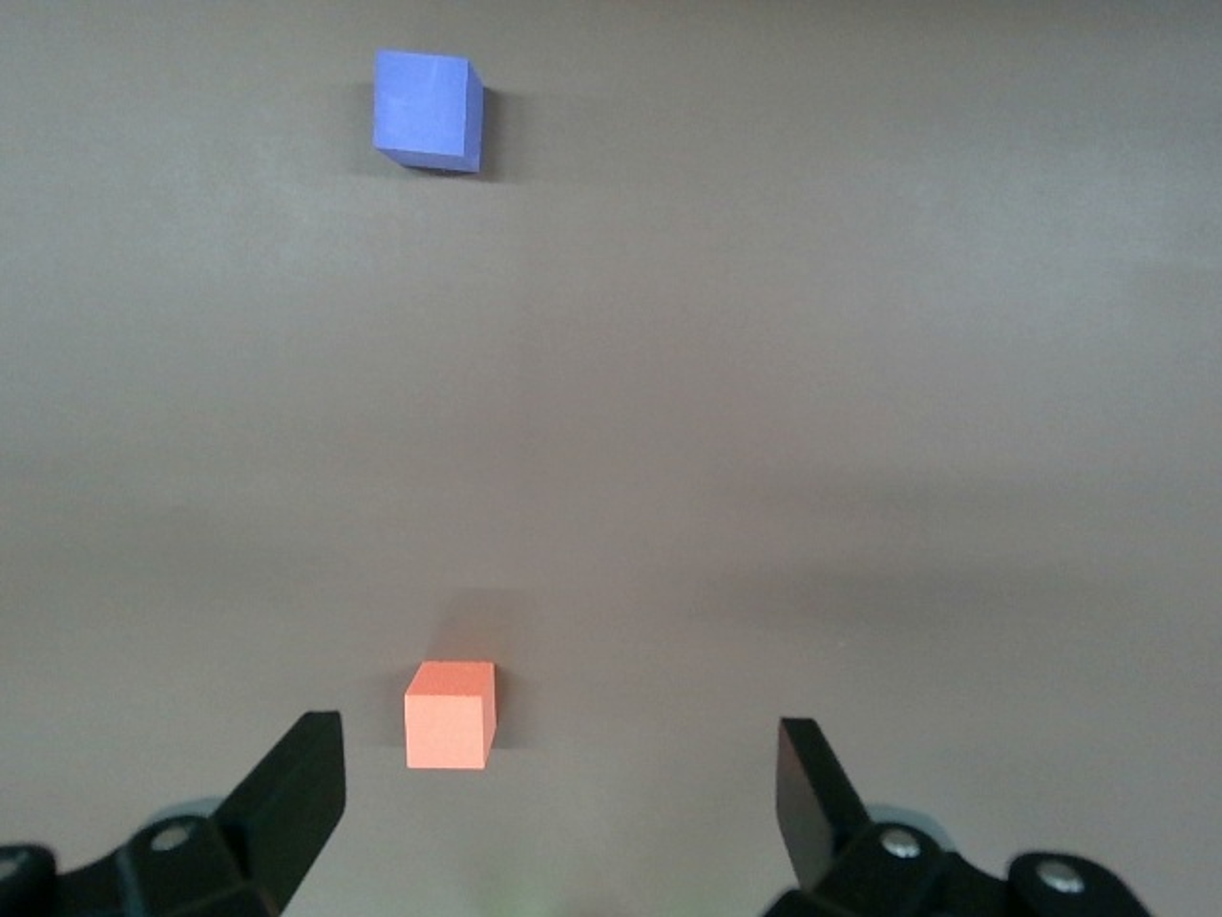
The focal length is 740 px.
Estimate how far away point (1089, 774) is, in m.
0.645
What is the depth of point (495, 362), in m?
0.569
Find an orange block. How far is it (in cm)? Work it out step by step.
Pixel: (451, 715)
Edges: (450, 661), (450, 768)
Size in the image = 768 - 661 = 107 px
Actual size ≈ 8.3 cm
Depth = focal length × actual size / size in the image = 740 × 8.3 / 107 = 57.4 cm
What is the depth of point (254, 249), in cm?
54.9
